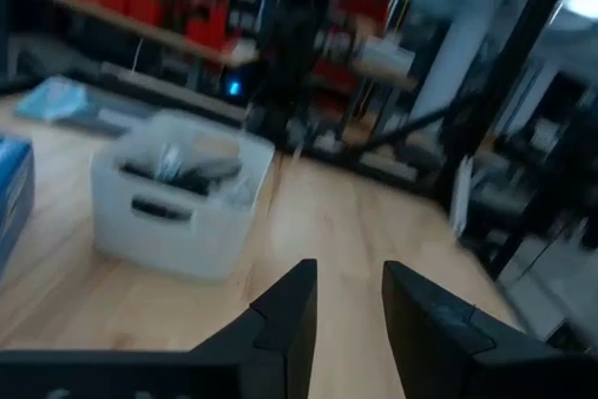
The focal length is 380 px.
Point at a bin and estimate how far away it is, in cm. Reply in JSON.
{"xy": [176, 229], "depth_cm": 30.2}
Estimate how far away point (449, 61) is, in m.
3.467
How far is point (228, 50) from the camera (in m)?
1.850
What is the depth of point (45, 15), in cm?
267.3
